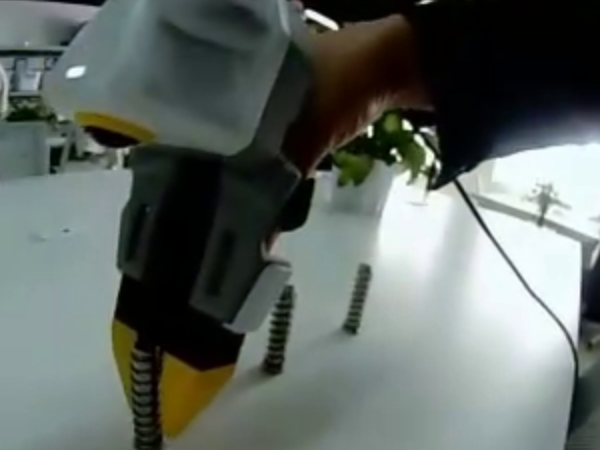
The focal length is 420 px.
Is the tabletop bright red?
No, the tabletop is white.
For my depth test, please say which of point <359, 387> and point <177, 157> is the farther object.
Point <359, 387>.
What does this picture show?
A hand in a dark sleeve holds a grey and white gripper with yellow tips over a white table, with ridged metal rods standing upright and a green plant behind.
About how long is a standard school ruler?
About 30 centimetres
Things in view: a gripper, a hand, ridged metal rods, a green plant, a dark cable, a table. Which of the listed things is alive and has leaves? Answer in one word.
Plant
